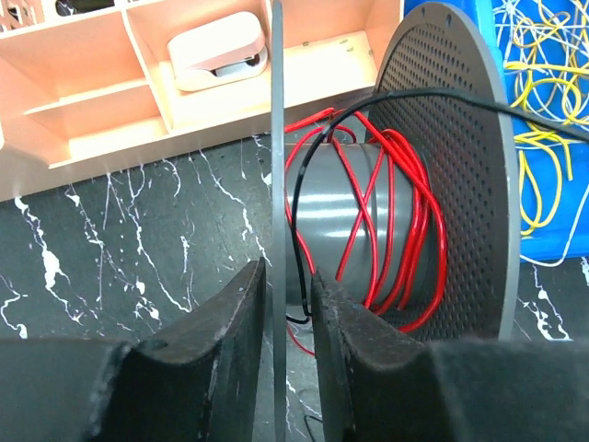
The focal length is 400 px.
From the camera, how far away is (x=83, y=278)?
0.955 ft

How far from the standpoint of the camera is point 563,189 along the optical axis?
0.306 metres

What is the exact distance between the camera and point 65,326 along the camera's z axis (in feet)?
0.942

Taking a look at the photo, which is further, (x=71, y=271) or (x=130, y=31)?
(x=71, y=271)

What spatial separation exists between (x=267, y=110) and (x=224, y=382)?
0.224 m

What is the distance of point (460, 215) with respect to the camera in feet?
0.464

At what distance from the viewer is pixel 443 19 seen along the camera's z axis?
5.72 inches

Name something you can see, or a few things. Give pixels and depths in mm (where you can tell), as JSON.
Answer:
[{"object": "spool", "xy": [452, 184], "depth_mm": 146}, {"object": "red cable", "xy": [387, 231]}, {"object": "peach organizer", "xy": [92, 110], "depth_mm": 257}, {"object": "marbled table", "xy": [47, 267], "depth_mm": 291}]

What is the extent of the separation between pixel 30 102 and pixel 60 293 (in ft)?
0.442

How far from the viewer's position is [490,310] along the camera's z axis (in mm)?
119

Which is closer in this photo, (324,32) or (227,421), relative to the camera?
(227,421)

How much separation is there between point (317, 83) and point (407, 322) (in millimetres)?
206

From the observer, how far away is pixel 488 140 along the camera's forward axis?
123mm

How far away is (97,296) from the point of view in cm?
29.0

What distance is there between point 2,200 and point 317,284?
0.283 m

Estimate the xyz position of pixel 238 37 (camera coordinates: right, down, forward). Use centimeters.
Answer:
(-3.5, -11.4, 24.7)

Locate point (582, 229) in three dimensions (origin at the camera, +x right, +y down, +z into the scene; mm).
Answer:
(222, 7, 305)

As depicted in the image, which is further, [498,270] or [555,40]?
[555,40]
